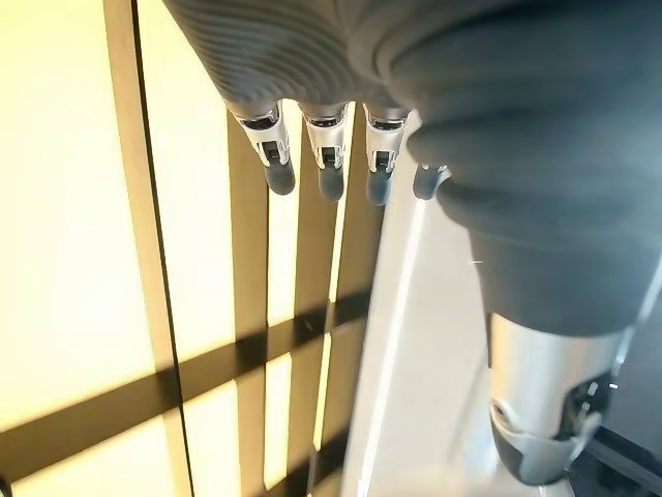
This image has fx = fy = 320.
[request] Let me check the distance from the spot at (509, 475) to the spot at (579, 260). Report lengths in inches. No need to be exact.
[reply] ~6 in
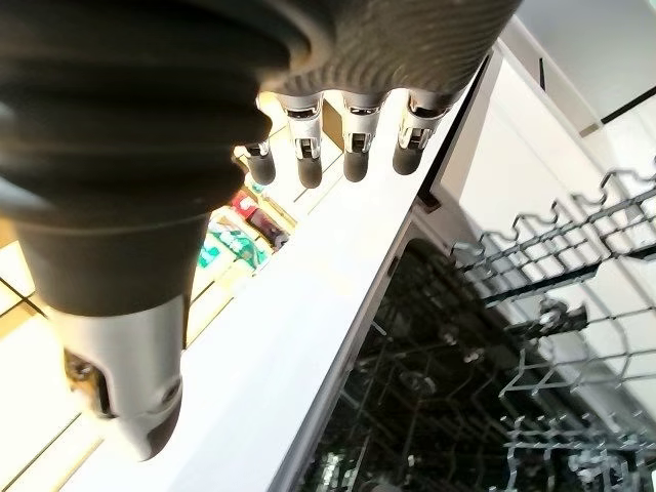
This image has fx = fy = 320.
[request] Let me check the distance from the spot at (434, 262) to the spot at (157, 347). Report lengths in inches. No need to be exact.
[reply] ~15 in
